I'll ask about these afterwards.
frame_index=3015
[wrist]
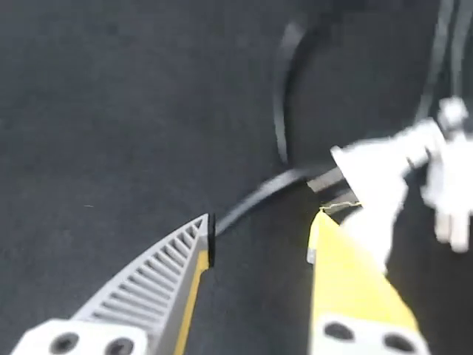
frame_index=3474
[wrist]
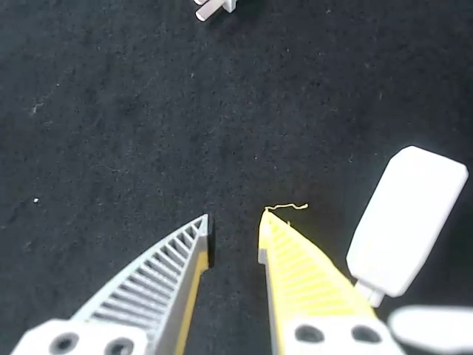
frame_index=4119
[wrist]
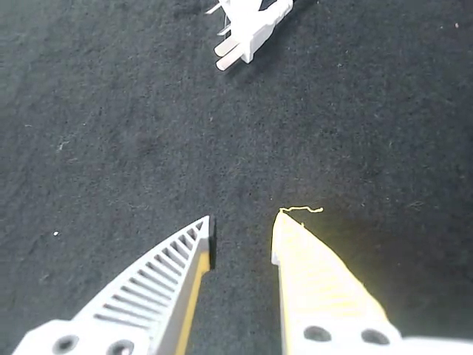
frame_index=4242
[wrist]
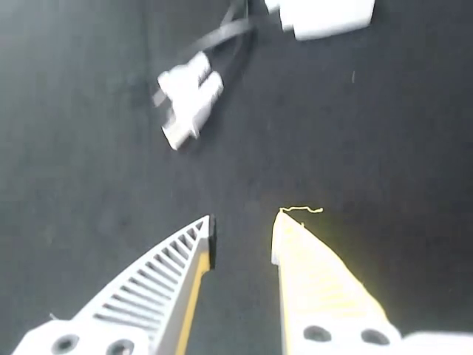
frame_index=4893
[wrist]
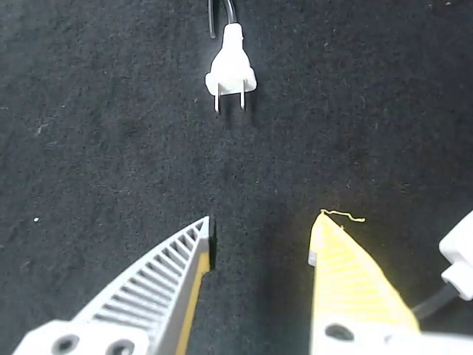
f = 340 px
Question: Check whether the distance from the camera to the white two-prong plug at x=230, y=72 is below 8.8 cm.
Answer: no

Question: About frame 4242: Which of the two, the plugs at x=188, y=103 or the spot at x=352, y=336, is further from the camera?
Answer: plugs at x=188, y=103

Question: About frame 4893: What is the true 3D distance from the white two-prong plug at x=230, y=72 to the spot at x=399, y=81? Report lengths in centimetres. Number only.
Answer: 7.9

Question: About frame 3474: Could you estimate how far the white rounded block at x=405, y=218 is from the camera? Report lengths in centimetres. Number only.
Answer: 11.3

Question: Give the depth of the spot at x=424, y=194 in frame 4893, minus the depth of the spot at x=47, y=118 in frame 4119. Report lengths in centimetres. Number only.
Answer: -6.0

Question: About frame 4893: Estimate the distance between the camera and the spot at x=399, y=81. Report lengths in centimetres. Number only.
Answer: 15.7

